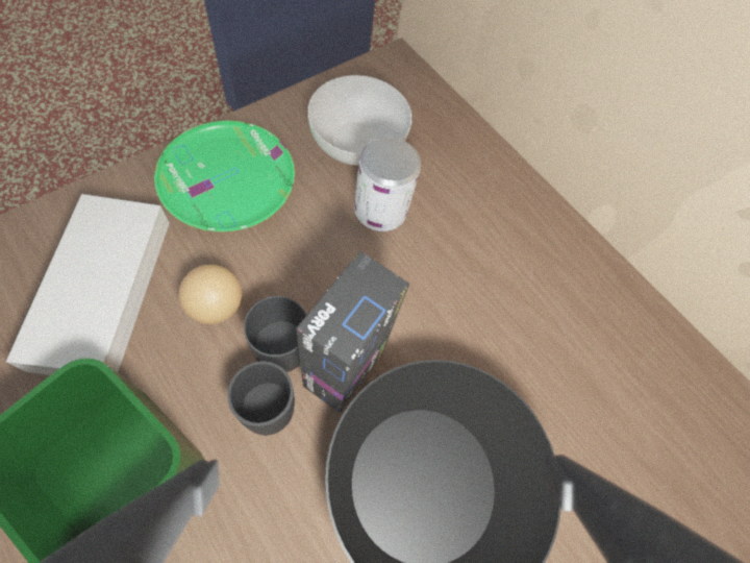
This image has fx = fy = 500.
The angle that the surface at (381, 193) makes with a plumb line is 0°.
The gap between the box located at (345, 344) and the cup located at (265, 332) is 16 mm.
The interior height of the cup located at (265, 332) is 69 mm.
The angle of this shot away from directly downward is 26°.
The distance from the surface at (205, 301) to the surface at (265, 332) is 82 mm.
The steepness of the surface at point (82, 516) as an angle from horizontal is 0°.
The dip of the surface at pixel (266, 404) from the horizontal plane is 0°.
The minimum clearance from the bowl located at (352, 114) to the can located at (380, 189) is 15 mm.
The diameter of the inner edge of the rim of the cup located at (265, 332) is 65 mm.
